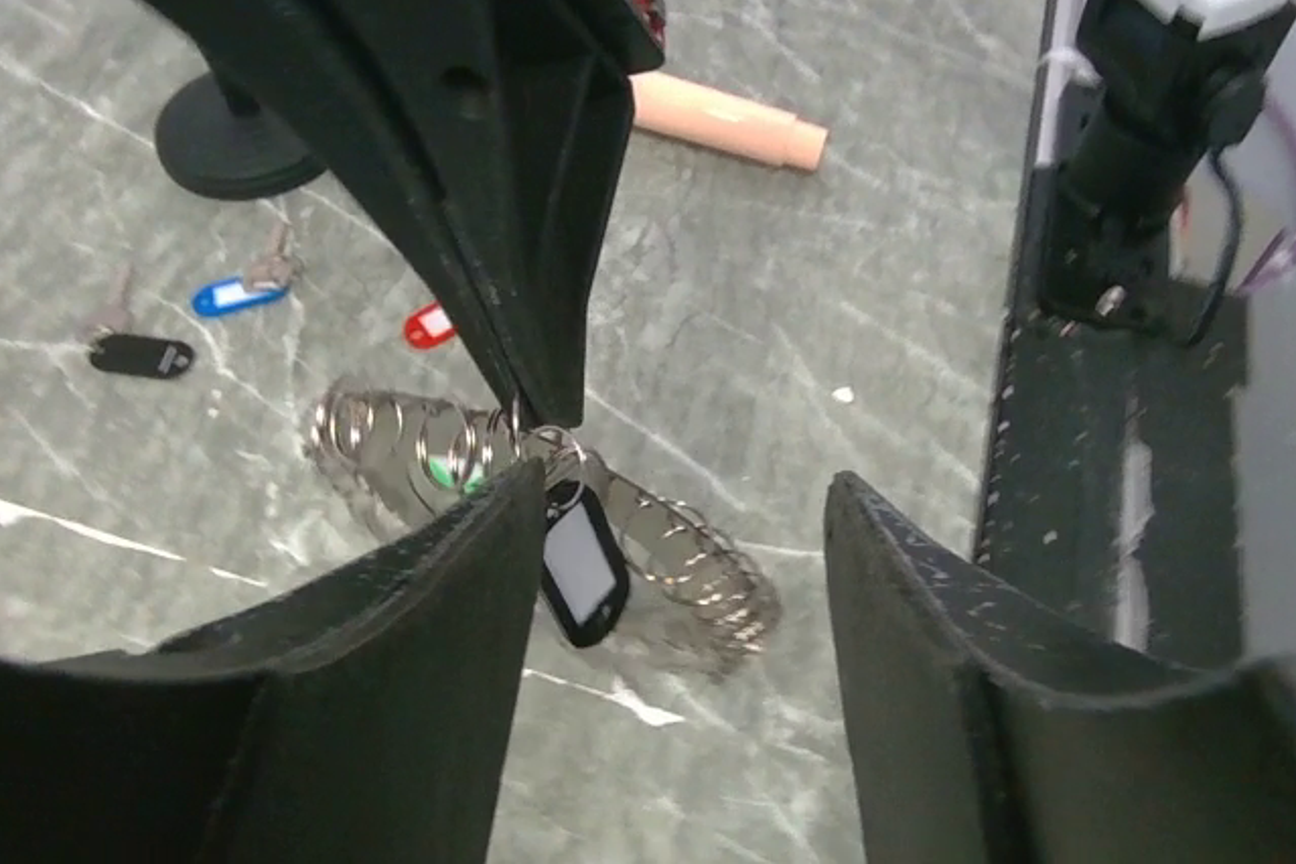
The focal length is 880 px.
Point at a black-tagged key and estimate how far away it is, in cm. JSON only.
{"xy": [157, 357], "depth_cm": 42.9}
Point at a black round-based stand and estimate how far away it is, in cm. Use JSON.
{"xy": [236, 155], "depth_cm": 49.2}
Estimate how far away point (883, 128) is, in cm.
55.1
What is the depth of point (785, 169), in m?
0.526
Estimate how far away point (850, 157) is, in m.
0.535
